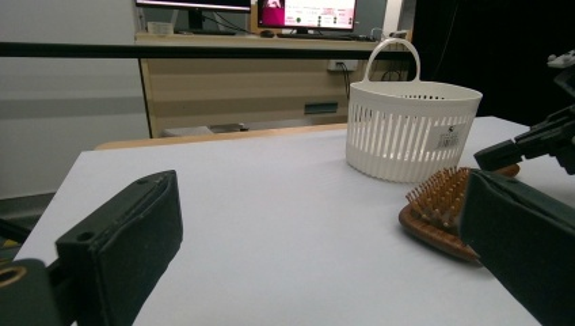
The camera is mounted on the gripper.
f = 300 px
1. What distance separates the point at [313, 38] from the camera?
I'd estimate 1.721 m.
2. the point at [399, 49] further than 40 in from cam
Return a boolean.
true
